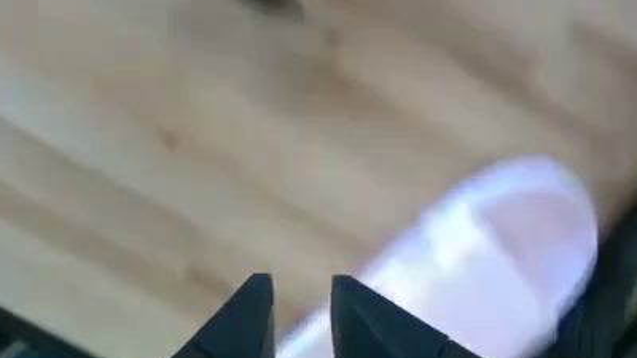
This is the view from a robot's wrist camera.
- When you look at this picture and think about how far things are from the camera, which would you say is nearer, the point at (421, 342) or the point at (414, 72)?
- The point at (421, 342)
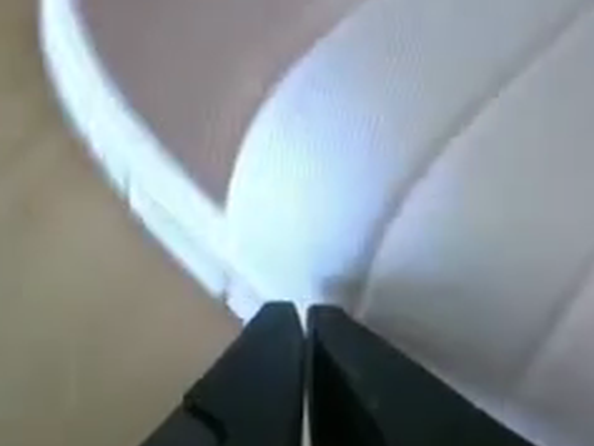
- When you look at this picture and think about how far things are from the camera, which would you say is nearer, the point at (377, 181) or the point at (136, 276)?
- The point at (377, 181)
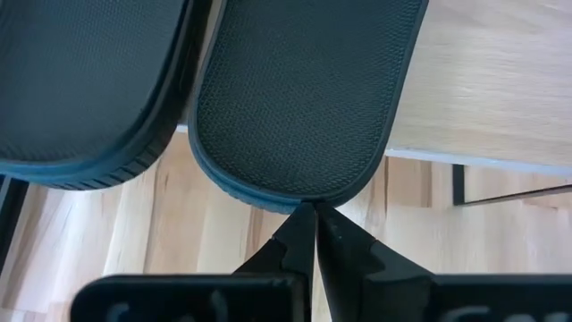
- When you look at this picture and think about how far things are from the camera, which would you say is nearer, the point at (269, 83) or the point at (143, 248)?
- The point at (269, 83)
